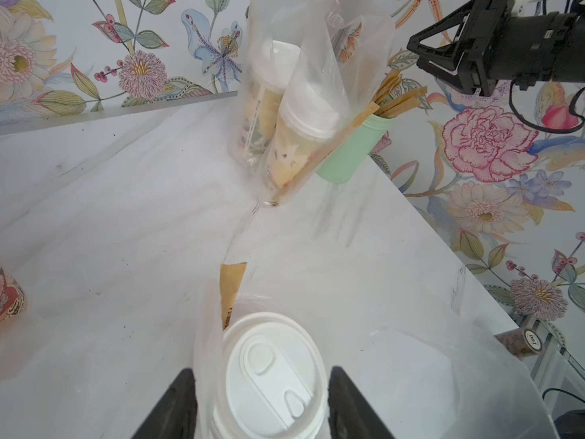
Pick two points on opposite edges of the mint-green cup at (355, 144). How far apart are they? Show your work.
True size ≈ 14.7 cm
Endpoints: (327, 181), (378, 116)
Size in pixels = √((378 − 327)² + (181 − 116)²) = 83 px
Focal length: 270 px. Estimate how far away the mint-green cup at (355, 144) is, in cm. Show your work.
Depth = focal length × true size ÷ size in pixels = 270 × 14.7 ÷ 83 = 47.8 cm
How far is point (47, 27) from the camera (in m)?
0.38
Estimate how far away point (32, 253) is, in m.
0.34
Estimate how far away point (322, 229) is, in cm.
49.6
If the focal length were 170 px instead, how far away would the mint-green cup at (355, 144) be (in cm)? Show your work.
Depth = focal length × true size ÷ size in pixels = 170 × 14.7 ÷ 83 = 30.1 cm
